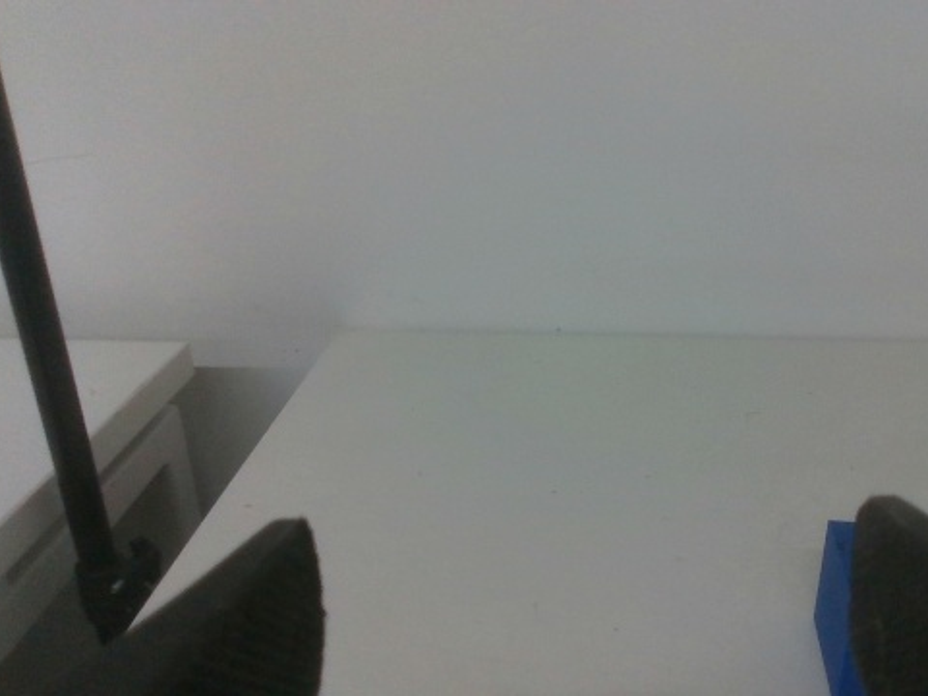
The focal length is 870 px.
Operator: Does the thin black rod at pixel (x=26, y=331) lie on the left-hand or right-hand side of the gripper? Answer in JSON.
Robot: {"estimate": "left"}
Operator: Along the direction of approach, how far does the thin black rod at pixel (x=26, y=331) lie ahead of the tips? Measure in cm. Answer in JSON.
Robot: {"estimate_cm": 29.5}
